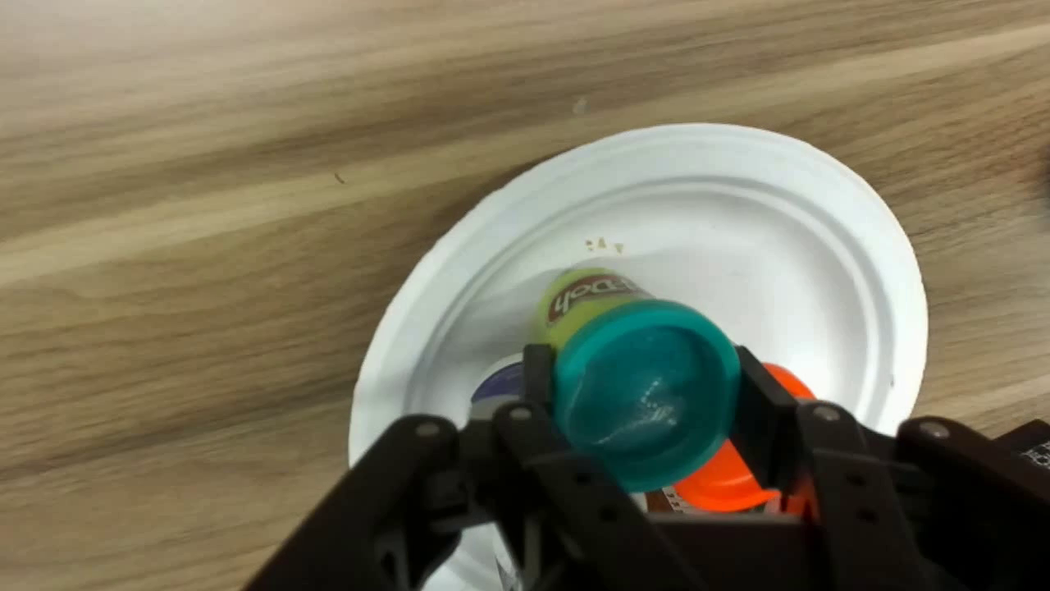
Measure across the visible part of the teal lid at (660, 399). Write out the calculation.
Actual span ~ 4.8 cm
Edge pixels: (579, 331), (718, 447)
Span in pixels = sqrt((718 - 579)**2 + (447 - 331)**2) = 181 px
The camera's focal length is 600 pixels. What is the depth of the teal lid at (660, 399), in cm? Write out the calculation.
Distance = focal length * actual span / span in pixels = 600 * 4.8 / 181 = 15.9 cm
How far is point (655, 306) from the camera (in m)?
0.149
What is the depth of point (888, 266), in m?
0.211
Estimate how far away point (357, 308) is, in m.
0.197
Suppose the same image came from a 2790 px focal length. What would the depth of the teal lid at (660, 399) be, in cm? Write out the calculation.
Distance = focal length * actual span / span in pixels = 2790 * 4.8 / 181 = 74.0 cm
